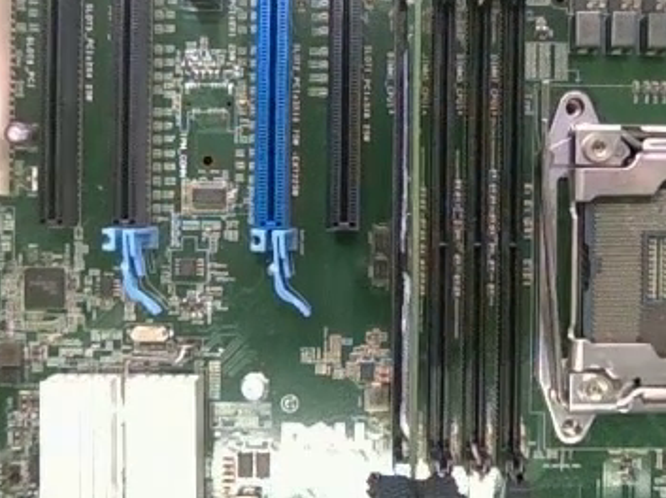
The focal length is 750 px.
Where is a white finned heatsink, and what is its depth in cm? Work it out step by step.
Pixel: (121, 440)
Edge pixels: (40, 452), (202, 452)
Size in pixels = 202 - 40 = 162 px
Real size ≈ 4.5 cm
Depth = focal length × real size / size in pixels = 750 × 4.5 / 162 = 20.8 cm
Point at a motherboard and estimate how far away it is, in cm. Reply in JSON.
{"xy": [423, 119], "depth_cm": 21.7}
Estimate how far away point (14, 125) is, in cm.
20.4
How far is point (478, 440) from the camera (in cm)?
21.6
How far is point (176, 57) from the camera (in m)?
0.216
